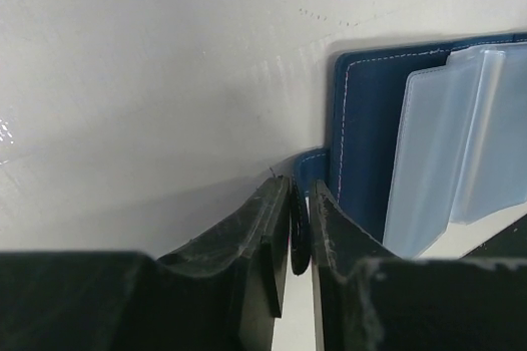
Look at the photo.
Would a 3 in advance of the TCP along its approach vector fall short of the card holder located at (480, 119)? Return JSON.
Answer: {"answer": false}
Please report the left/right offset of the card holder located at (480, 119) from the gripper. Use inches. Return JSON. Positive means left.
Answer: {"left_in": -3.4}
